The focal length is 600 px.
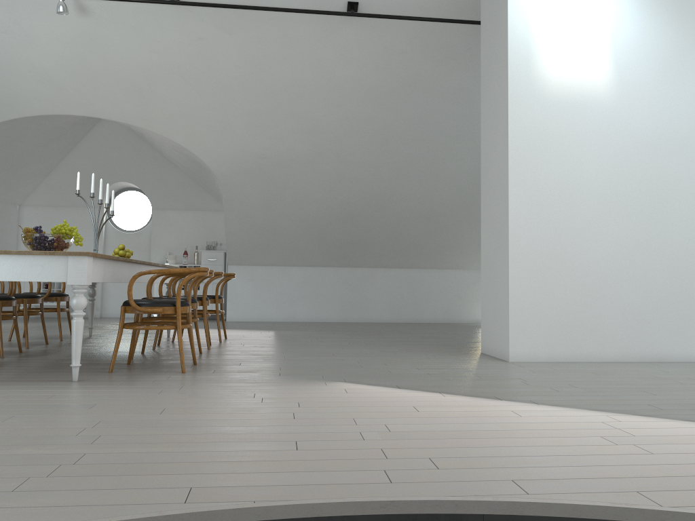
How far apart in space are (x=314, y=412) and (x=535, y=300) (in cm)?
278

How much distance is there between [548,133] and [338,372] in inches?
108

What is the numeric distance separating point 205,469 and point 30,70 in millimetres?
6425

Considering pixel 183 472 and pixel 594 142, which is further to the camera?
pixel 594 142

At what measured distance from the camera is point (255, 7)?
6306 millimetres

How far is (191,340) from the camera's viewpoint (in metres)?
4.50

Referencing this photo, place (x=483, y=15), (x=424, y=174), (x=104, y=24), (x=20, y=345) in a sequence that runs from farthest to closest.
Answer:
(x=424, y=174) > (x=104, y=24) > (x=483, y=15) > (x=20, y=345)

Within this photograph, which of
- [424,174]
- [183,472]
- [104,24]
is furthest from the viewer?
[424,174]

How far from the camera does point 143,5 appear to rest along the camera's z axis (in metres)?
6.37

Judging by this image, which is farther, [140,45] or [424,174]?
[424,174]

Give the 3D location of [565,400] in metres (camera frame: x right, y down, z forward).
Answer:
(1.20, 0.87, 3.32)

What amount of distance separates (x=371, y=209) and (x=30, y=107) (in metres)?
4.67

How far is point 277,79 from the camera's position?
7159mm

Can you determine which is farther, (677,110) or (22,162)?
(22,162)

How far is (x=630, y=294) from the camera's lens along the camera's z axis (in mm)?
5162

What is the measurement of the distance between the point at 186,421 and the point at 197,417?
3.5 inches

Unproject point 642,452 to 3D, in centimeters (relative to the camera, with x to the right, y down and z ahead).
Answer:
(112, 80, 229)

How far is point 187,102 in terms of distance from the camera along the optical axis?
734cm

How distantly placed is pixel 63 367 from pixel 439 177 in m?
5.70

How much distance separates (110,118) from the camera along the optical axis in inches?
294

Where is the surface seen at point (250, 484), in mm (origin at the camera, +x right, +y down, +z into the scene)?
(-298, 747, 1853)

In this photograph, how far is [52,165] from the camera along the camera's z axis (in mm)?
9554

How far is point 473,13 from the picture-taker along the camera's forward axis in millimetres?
6662
